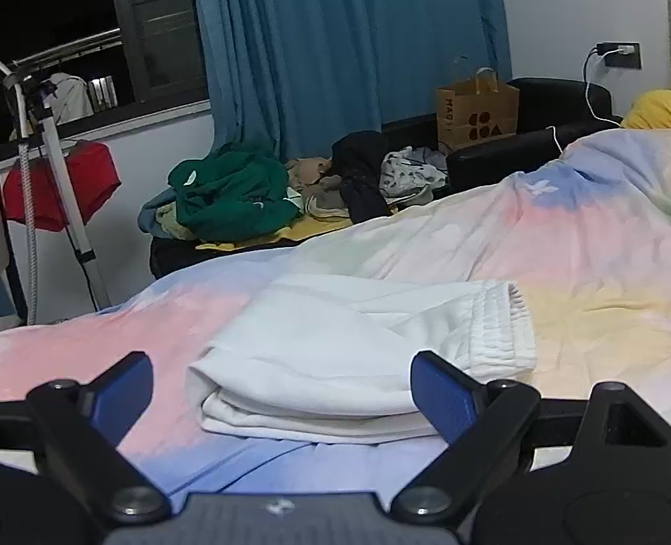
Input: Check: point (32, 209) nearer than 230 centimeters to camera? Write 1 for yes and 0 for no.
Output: 1
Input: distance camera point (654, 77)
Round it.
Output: 130 centimeters
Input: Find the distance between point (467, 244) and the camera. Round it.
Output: 76 centimeters
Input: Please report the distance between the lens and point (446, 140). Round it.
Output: 184 centimeters
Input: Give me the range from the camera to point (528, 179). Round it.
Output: 96 centimeters
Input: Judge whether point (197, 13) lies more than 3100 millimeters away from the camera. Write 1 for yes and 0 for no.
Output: 0
